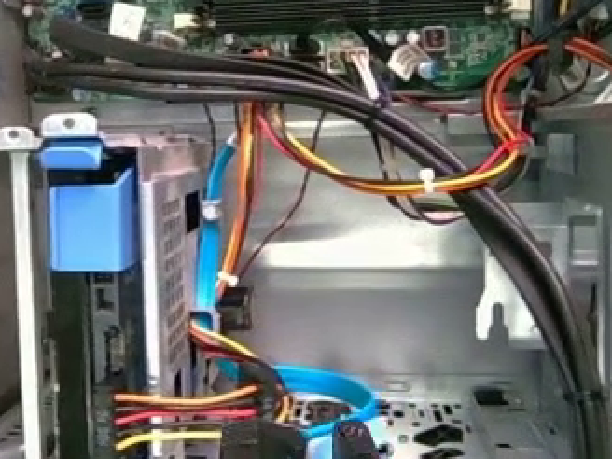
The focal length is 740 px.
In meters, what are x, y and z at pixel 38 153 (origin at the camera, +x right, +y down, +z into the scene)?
(-0.084, -0.024, 0.225)

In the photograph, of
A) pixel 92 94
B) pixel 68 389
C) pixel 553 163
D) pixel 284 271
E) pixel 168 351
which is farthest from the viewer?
pixel 284 271

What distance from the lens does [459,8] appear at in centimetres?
33.6

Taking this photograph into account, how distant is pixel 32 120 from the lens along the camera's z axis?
0.368 m

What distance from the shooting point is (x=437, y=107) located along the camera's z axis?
344 millimetres

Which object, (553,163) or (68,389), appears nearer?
(68,389)

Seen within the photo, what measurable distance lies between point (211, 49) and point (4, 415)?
18.8 cm

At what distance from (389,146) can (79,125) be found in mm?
132

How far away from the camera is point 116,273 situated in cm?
22.5

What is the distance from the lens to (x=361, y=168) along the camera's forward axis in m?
0.372

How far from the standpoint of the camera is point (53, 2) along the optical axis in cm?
35.0

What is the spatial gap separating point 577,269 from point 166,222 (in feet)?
0.562

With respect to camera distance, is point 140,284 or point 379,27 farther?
point 379,27

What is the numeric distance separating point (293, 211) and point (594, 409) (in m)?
0.179

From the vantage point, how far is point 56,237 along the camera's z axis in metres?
0.220

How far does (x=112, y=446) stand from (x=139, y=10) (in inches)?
6.39

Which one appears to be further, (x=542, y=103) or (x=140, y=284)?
(x=542, y=103)

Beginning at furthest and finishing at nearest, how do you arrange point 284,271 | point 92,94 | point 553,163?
point 284,271 → point 92,94 → point 553,163

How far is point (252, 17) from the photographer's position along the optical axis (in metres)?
0.340

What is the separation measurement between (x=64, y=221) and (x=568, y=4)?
24.2 cm

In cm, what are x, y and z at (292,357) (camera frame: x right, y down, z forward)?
(-0.8, 6.4, 38.4)

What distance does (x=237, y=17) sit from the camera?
1.117 ft

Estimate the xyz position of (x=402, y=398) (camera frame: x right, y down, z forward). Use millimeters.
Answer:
(46, 82, 374)
